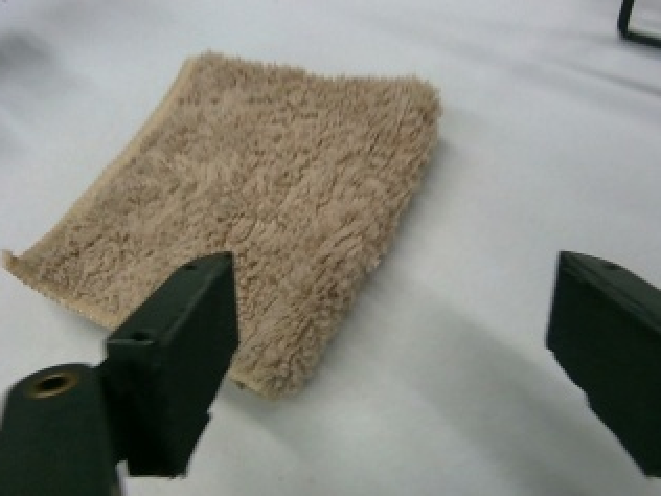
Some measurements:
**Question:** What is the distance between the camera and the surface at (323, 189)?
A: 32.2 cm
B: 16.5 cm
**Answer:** B

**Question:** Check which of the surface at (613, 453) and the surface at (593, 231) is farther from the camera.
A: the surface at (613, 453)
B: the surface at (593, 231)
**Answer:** B

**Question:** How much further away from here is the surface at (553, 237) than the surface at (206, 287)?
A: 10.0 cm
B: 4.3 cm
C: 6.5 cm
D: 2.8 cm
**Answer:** C

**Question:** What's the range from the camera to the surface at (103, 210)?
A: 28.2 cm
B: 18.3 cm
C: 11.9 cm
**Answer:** B

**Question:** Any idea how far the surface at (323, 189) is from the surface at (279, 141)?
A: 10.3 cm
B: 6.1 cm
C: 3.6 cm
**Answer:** C

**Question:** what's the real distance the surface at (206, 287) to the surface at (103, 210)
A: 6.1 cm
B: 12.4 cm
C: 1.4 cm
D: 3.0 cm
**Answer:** B

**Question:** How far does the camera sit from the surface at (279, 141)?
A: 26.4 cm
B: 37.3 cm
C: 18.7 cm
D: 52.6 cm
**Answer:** C

